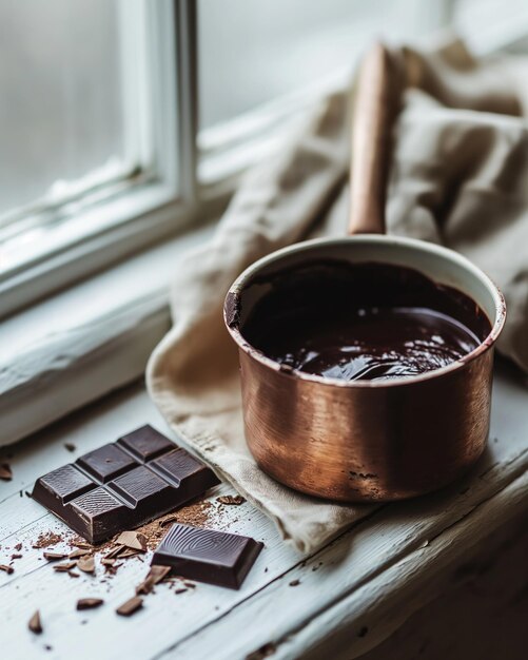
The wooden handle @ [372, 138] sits 32 inches from the camera.
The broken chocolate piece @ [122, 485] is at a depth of 28 inches.
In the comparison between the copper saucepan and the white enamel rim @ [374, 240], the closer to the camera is the copper saucepan.
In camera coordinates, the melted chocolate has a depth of 30 inches.
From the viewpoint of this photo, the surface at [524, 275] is 31 inches away.
